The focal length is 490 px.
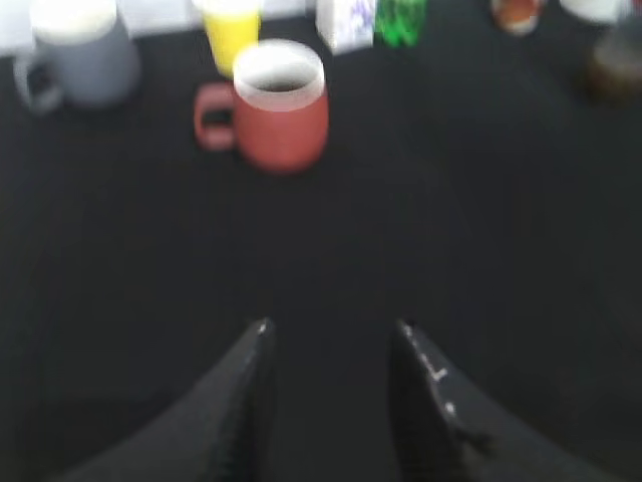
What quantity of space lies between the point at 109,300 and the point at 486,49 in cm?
50.1

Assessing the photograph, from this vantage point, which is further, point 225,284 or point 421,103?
point 421,103

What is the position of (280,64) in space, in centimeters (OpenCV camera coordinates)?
(-3.7, -14.6, 45.2)

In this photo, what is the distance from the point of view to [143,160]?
0.46m

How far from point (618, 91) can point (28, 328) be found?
58.7 centimetres

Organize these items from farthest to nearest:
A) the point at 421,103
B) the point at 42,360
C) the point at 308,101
the point at 421,103 > the point at 308,101 > the point at 42,360

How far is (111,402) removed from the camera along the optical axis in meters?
0.32

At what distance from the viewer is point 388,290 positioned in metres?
0.38

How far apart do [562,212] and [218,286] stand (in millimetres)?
306

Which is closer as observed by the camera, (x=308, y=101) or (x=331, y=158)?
(x=308, y=101)

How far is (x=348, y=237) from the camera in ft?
1.36

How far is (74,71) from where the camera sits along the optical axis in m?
0.46

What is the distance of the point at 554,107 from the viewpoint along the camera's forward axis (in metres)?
0.53

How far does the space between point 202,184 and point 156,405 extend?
19.6 centimetres

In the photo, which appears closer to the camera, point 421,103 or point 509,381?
point 509,381

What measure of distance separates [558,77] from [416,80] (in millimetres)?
165

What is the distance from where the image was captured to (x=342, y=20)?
0.55 m

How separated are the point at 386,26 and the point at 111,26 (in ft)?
0.98

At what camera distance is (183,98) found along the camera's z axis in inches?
20.37

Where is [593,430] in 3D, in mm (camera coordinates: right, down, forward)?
(179, 135, 327)

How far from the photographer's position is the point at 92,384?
1.083ft

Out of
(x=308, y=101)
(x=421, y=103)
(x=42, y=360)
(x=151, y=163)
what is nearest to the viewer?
(x=42, y=360)

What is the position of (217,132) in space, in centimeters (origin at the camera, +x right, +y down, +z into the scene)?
(-9.9, -8.8, 47.1)
